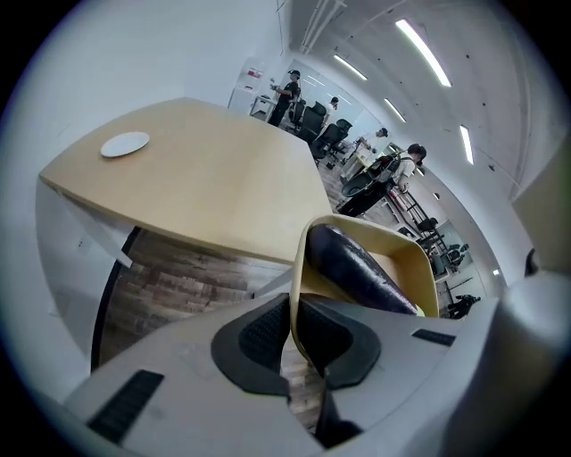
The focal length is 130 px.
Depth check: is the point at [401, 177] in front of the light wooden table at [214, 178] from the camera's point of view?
Nope

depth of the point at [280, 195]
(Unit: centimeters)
About 36 cm

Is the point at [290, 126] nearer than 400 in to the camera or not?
Yep

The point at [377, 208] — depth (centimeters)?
About 330 cm

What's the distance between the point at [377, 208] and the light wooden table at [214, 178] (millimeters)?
About 4049 mm

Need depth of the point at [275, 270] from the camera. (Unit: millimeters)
About 990 mm

